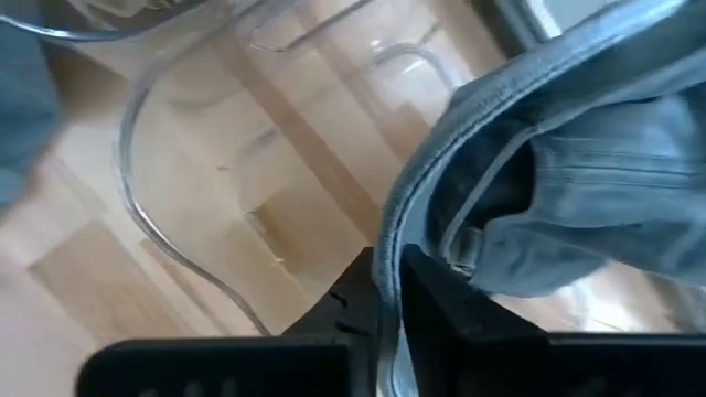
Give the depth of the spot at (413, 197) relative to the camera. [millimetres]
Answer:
about 90 millimeters
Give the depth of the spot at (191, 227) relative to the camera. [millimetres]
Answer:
about 182 millimeters
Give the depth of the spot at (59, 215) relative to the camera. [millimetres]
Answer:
about 168 millimeters
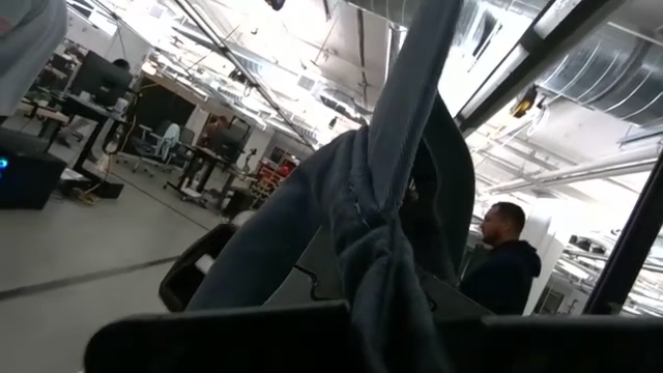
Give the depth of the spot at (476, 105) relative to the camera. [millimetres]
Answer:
about 2407 millimeters
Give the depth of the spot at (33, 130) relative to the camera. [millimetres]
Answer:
about 3299 millimeters
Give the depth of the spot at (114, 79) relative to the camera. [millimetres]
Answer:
about 3894 millimeters
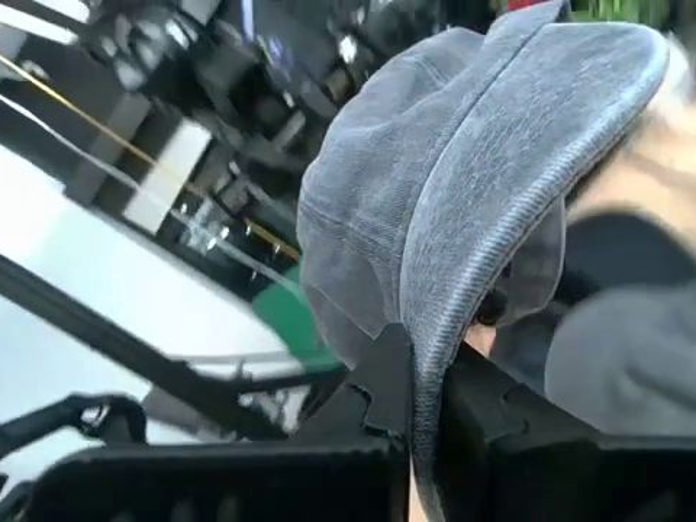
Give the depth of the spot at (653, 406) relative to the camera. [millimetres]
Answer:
about 278 millimeters
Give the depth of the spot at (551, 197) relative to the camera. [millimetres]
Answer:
about 78 millimeters
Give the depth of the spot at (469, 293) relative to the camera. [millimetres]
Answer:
about 80 millimeters
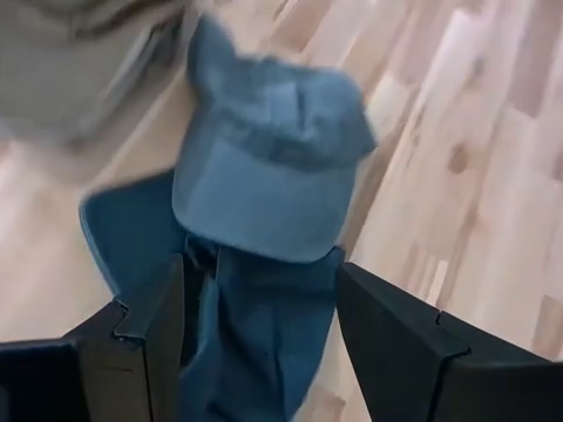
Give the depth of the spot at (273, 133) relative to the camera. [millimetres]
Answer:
about 313 millimeters
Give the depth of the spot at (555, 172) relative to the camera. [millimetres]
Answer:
about 437 millimeters
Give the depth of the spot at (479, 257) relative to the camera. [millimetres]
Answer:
about 383 millimeters
